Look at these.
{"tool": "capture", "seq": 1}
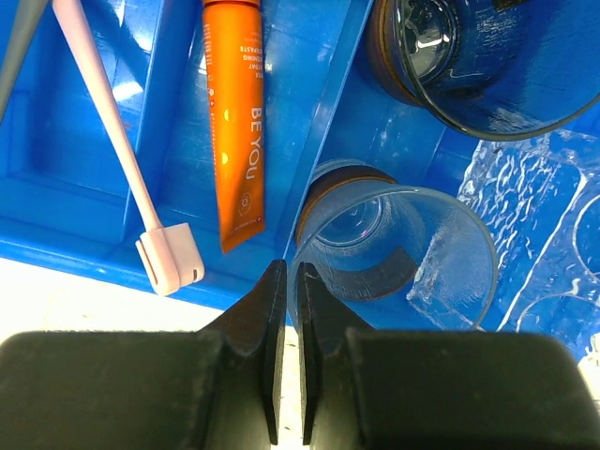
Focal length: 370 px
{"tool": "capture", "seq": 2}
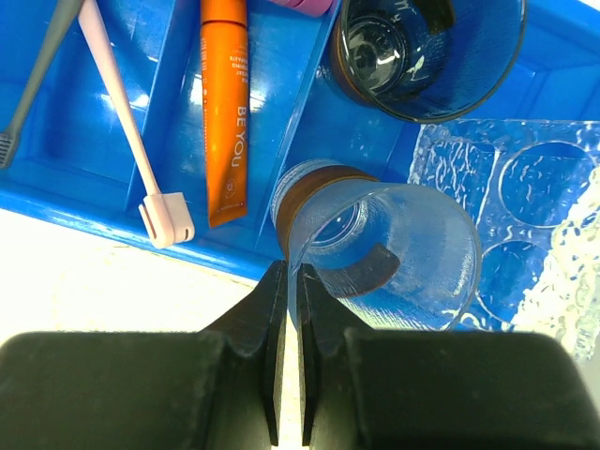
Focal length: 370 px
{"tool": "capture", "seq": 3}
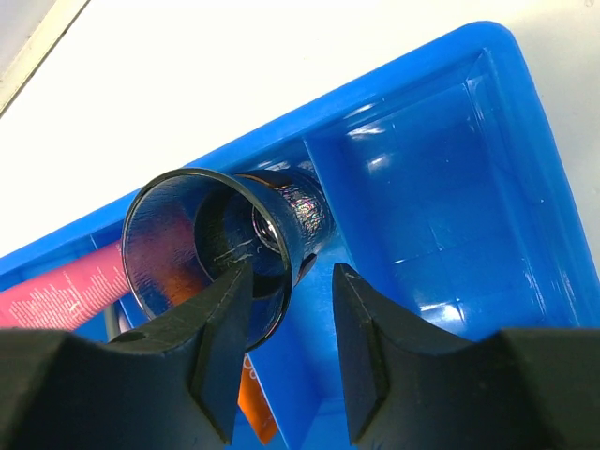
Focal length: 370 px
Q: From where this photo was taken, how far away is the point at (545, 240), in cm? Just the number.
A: 13.8
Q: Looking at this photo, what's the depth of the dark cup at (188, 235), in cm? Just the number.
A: 19.2
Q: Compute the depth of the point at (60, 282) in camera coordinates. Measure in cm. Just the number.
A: 22.6
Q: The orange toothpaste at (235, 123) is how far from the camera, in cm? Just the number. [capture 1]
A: 19.5
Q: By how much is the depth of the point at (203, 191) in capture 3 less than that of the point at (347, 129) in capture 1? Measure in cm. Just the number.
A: 5.1
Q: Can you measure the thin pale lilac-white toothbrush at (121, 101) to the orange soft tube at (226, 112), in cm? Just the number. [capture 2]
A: 6.1
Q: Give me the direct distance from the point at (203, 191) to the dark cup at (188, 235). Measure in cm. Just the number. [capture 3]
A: 2.8
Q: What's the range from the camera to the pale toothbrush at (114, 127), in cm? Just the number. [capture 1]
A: 16.7
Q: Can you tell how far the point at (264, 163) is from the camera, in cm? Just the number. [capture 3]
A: 19.0
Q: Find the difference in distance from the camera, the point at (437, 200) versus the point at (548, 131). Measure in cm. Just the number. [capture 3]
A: 9.1
